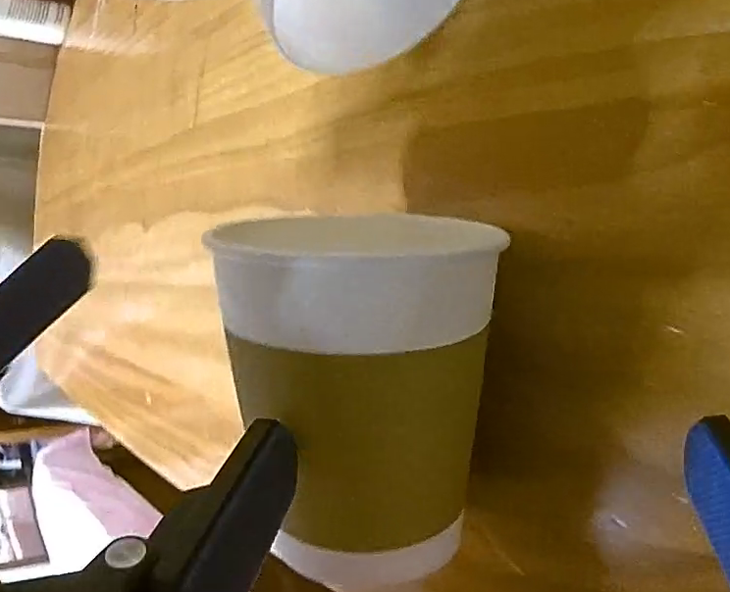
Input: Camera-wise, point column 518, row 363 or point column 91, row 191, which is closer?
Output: Point column 518, row 363.
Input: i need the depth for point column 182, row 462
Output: Around 30.8 centimetres.
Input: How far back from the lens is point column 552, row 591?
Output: Around 15.0 centimetres.
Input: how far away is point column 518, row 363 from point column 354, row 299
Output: Around 6.1 centimetres.
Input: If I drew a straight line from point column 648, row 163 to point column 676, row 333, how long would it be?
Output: Around 4.0 centimetres.
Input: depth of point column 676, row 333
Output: Around 12.3 centimetres.
